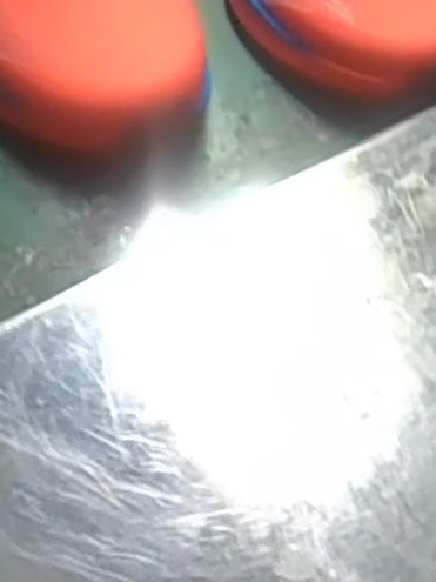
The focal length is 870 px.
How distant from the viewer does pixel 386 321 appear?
31.1 centimetres

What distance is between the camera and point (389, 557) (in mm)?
277

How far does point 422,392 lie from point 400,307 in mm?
32

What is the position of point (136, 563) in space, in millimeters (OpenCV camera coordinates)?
(-24, 79, 271)

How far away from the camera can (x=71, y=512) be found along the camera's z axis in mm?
275

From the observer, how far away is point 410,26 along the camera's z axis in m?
0.340

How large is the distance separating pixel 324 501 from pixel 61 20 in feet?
0.638

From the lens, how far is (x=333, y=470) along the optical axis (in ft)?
0.940

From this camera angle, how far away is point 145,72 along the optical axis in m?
0.320

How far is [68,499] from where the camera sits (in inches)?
10.88

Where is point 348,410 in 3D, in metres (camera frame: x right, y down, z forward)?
(0.043, 0.038, 0.295)

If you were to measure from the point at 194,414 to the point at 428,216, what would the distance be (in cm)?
11.7

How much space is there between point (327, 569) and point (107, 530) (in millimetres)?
67

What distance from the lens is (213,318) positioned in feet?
1.001

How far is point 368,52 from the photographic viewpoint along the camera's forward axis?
13.62 inches

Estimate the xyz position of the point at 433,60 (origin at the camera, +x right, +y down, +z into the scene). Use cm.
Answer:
(8.7, -9.3, 34.2)

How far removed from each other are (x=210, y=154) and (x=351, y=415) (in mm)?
130

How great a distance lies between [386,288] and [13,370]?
13.3 centimetres
